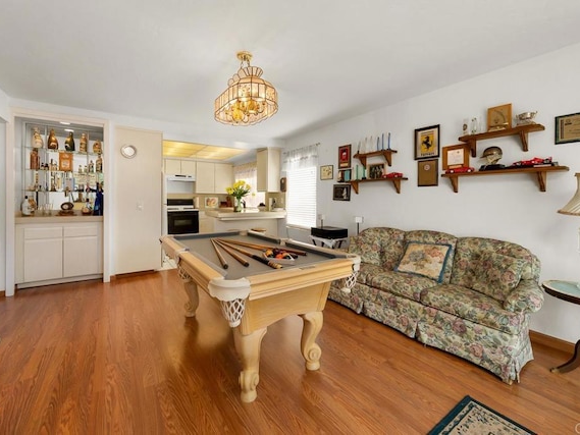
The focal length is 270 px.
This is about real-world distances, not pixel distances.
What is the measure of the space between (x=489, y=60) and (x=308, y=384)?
3.09m

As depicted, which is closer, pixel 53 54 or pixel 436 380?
pixel 436 380

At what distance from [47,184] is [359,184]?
4.57 meters

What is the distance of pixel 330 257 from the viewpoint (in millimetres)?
2052

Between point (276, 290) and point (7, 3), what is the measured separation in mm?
2511

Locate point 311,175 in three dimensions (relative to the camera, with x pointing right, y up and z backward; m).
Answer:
(0.40, 0.77, -4.98)

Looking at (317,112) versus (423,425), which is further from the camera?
(317,112)

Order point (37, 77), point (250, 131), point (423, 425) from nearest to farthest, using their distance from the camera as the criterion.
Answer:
point (423, 425), point (37, 77), point (250, 131)

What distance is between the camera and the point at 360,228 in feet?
13.2

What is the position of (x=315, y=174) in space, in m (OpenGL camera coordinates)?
(0.46, 0.77, -4.87)

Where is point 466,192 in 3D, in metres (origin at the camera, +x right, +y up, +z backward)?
(1.86, 0.27, -2.81)

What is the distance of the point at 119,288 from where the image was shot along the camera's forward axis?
3.76m

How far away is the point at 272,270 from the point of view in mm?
1659

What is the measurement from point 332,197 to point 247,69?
248 centimetres

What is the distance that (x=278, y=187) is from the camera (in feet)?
18.8

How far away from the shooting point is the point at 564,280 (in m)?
2.15

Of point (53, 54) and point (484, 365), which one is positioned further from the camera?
point (53, 54)

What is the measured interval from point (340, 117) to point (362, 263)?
224 centimetres

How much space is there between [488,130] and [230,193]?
4.39m

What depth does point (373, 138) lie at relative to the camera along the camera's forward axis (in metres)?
3.71

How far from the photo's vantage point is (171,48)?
7.54 ft

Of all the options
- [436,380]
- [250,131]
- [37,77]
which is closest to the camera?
[436,380]

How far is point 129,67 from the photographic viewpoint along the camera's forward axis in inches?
104
